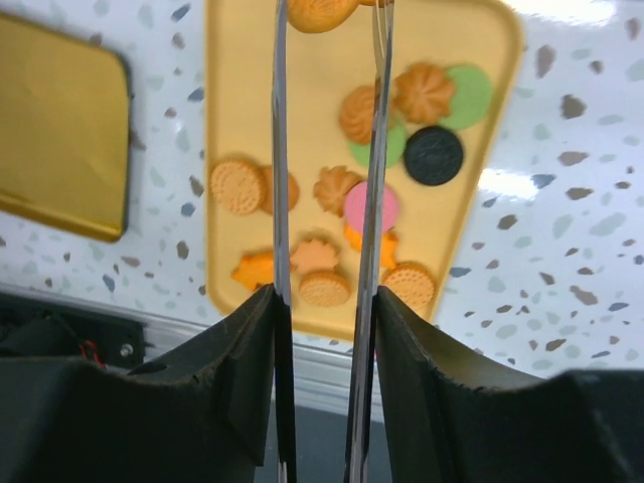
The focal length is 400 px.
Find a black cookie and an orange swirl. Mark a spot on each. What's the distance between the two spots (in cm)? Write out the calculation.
Black cookie: pixel (433, 155), depth ~ 29.9 cm
Orange swirl: pixel (426, 91), depth ~ 27.6 cm
Difference in the image plane ~ 4.1 cm
Depth difference = 29.9 - 27.6 = 2.3 cm
Straight-line distance = sqrt(difference in the image plane**2 + depth difference**2) = sqrt(4.1**2 + 2.3**2) = 4.7 cm
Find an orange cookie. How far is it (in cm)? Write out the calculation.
Location: (237, 186)
Edge pixels: (223, 160), (253, 210)
Span in the image = sqrt((253 - 223)**2 + (210 - 160)**2) = 58 px
True span ~ 4.7 cm
Depth = focal length * true span / span in the image = 400 * 4.7 / 58 = 32.4 cm
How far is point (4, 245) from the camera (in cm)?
41.2
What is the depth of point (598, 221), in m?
0.32
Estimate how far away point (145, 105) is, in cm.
32.3
